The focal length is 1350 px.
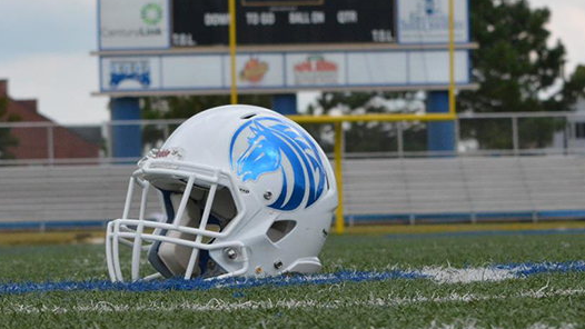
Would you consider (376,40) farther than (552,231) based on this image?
Yes

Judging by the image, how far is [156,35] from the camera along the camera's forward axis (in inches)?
798

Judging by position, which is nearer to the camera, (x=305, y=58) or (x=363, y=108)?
(x=305, y=58)

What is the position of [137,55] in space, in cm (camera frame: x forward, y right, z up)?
(2048, -236, 167)

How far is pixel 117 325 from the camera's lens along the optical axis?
428 centimetres

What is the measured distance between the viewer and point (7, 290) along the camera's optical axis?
6.17 m

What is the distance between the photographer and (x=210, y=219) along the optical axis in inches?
249

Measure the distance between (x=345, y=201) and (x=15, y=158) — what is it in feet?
18.8

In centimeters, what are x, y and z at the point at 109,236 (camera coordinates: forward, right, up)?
(604, -82, -32)

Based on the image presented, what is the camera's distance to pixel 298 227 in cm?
614

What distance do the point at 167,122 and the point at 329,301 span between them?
1678cm

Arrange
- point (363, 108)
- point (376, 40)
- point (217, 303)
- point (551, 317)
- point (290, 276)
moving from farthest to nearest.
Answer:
point (363, 108) > point (376, 40) > point (290, 276) > point (217, 303) > point (551, 317)

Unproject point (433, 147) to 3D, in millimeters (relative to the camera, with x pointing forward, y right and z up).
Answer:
(22962, 2376, 292)

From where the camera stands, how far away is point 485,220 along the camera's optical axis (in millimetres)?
21911

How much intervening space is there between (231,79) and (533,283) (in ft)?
46.1

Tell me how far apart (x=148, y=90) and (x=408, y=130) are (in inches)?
190

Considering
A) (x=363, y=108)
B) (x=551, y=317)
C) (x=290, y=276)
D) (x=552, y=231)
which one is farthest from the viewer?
(x=363, y=108)

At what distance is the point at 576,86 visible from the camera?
4291 cm

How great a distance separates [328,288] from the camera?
556 centimetres

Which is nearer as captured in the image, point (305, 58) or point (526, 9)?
point (305, 58)

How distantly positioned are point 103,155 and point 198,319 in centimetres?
1858

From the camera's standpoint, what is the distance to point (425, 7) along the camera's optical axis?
20666mm

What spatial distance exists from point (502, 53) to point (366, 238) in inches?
994
